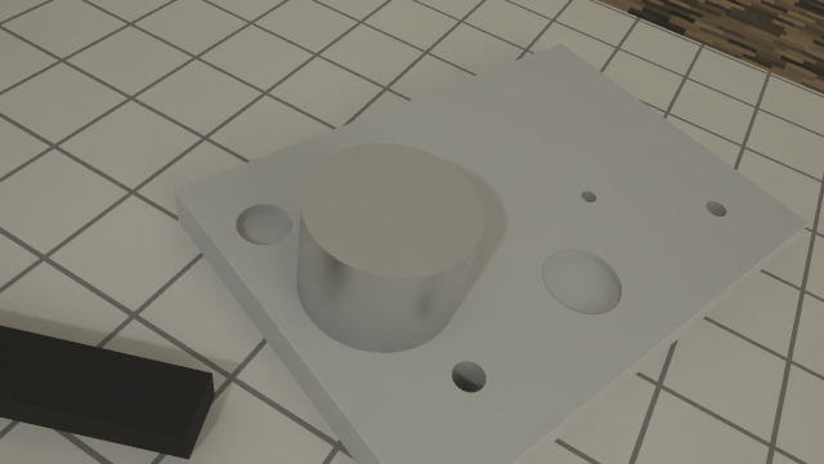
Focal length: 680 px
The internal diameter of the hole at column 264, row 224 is 2 cm.
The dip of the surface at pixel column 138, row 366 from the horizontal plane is 0 deg.
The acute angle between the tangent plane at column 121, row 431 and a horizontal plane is 89 deg.
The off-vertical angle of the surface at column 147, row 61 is 90 deg.
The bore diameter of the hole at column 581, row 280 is 3 cm.
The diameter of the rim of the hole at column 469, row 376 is 1 cm.
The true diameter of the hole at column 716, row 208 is 1 cm.
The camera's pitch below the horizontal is 47 deg.
